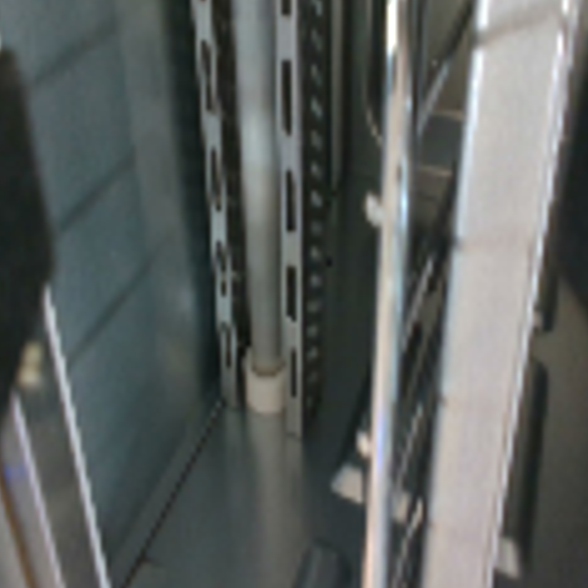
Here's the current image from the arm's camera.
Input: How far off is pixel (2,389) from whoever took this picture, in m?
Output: 0.120 m or so.
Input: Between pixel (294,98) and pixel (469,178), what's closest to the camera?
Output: Going with pixel (469,178).
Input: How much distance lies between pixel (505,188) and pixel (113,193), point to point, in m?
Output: About 0.098 m apart.
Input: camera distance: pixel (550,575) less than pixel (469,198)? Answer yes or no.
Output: no
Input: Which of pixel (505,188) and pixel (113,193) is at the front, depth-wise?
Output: Pixel (505,188), it seems.
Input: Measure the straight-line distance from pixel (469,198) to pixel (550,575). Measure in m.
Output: It comes to 0.122 m.
